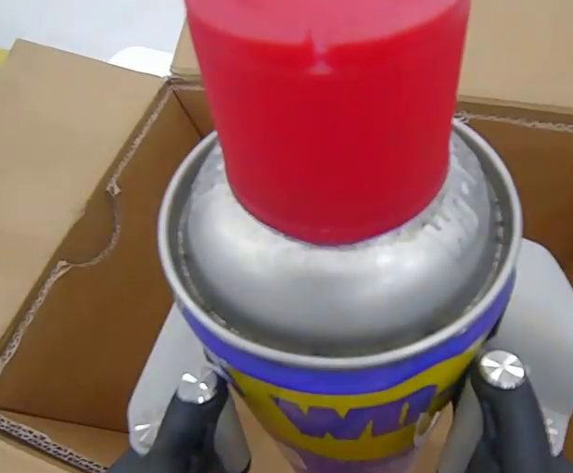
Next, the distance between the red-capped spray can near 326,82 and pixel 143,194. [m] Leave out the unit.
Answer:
0.286
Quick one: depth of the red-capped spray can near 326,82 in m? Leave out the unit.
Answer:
0.049
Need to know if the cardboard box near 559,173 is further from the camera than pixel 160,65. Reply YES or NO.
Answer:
NO.
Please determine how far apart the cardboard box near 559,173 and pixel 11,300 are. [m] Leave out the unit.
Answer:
0.318
